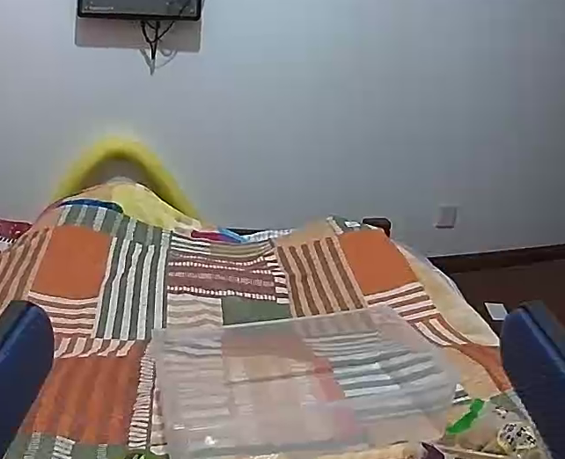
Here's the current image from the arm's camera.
Question: what is distance of pixel (550, 12) to the camera
Answer: 1.94 meters

Question: what is distance of pixel (398, 424) to the camera
Answer: 0.49 meters

Question: what is distance of pixel (382, 137) to the camera
Answer: 1.96 meters

Question: what is distance of pixel (286, 144) to the camera
Answer: 1.88 meters

Question: what is distance of pixel (62, 170) to the camera
Answer: 1.72 meters

Question: what is distance of pixel (388, 131) to the camera
Answer: 1.96 meters

